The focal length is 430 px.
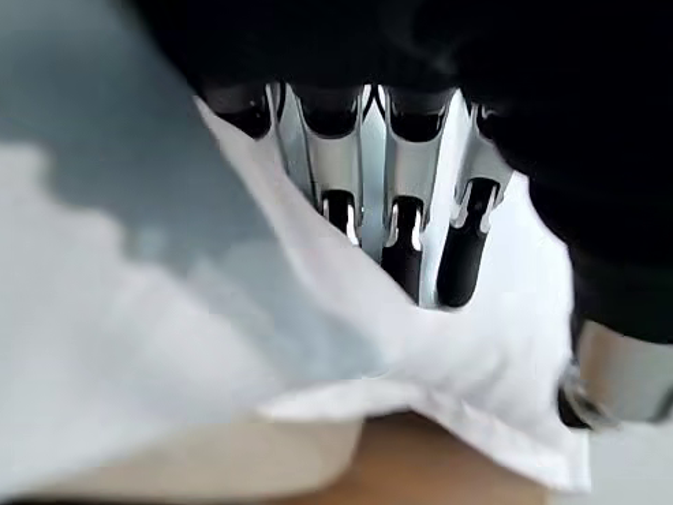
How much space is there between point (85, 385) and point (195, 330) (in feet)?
0.11

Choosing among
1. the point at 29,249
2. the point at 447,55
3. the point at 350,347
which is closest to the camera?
the point at 447,55

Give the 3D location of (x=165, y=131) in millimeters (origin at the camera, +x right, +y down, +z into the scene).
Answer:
(-39, -28, 107)

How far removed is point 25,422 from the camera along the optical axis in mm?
117

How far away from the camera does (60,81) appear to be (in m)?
0.10

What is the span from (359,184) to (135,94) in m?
0.06

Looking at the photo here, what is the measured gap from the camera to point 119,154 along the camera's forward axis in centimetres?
10.6

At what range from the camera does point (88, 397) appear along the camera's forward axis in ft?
0.40

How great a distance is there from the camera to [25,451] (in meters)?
0.12

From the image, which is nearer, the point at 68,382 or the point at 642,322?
the point at 642,322

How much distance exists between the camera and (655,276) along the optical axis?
0.195 feet

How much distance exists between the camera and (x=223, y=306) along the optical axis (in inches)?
5.00

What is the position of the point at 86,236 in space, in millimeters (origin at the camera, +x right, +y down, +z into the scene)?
(-61, -3, 112)

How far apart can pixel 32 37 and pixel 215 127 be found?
0.04 m

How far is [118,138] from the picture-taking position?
0.10 meters

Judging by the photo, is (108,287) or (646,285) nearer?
(646,285)

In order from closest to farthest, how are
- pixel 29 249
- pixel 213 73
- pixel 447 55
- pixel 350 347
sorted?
pixel 447 55
pixel 213 73
pixel 29 249
pixel 350 347

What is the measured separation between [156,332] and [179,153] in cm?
5.0

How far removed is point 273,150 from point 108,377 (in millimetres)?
78

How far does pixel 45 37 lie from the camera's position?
9.0 centimetres

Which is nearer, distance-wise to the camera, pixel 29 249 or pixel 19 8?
pixel 19 8

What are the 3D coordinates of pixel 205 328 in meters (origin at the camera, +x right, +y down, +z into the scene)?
(-0.038, 0.022, 0.126)

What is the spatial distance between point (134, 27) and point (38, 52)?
0.02m
